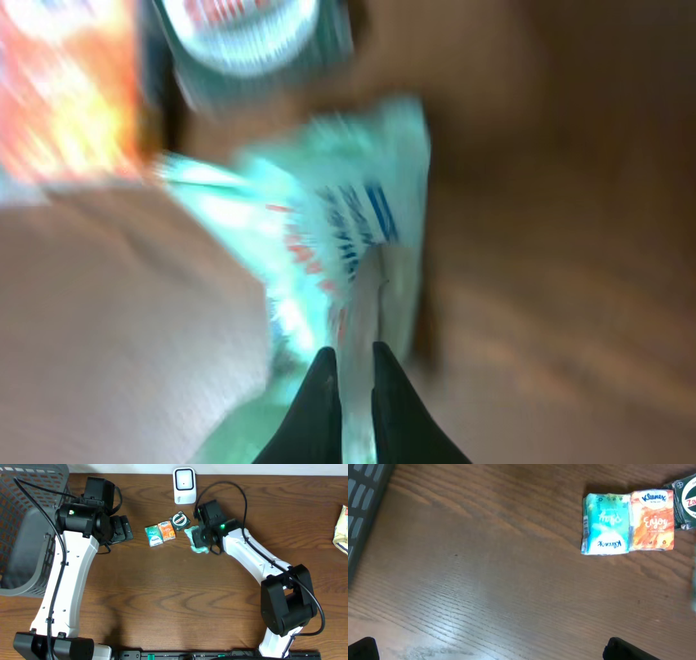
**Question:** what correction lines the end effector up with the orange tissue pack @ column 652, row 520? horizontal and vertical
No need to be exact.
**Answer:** right by 198 millimeters and up by 2 millimeters

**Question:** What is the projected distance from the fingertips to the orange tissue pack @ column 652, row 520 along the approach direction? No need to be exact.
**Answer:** 208 millimeters

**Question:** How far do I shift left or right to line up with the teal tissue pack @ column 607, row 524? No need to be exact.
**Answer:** right by 143 millimeters

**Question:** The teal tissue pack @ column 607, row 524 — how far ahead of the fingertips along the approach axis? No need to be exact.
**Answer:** 207 millimeters

